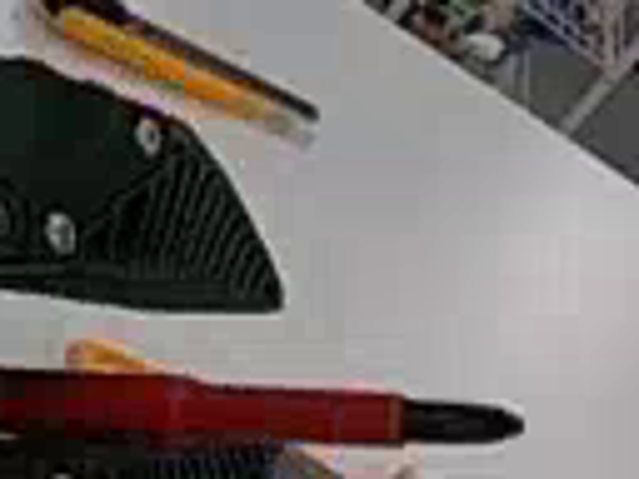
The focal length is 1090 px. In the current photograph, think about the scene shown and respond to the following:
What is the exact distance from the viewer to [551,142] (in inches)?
32.75

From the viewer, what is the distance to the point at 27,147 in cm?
15.1

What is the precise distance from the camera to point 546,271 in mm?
686

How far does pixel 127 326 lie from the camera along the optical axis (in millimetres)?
475

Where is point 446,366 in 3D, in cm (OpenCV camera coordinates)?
(6.5, 6.5, 56.1)

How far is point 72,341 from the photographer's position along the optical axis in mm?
455

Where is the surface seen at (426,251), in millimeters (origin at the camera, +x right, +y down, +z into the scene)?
(61, 7, 629)

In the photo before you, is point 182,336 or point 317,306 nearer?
point 182,336

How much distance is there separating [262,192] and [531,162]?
265mm

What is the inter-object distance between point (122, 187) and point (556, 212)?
0.616m

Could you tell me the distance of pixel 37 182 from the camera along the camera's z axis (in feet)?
0.497

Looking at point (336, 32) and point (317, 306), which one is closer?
point (317, 306)

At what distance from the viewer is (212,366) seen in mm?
480

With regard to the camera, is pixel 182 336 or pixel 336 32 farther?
pixel 336 32

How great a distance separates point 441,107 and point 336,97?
0.100 meters

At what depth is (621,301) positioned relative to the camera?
0.711 meters

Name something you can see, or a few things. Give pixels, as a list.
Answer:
- screwdriver (122, 401)

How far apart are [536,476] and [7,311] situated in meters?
0.252
